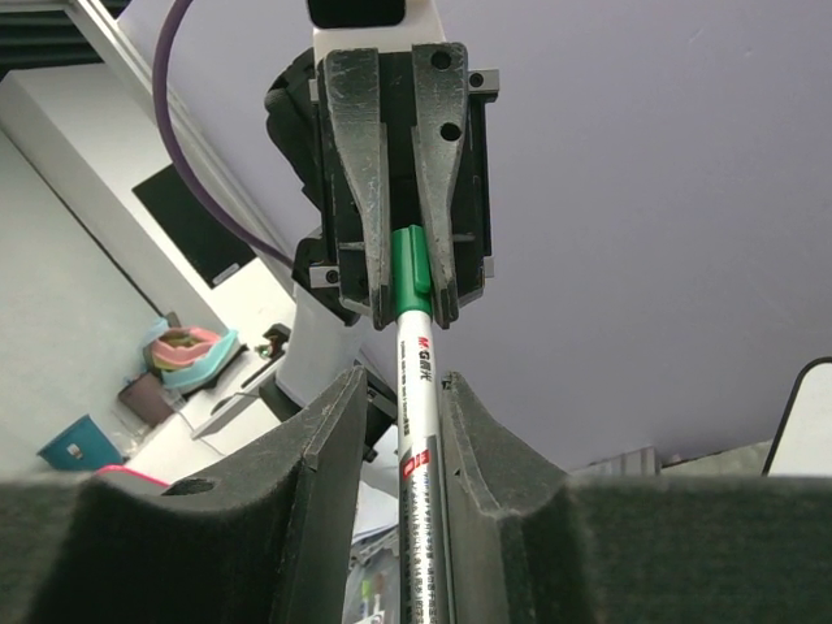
Operator: How far must you still advance to be level with the green cap?
Robot: 5.1 centimeters
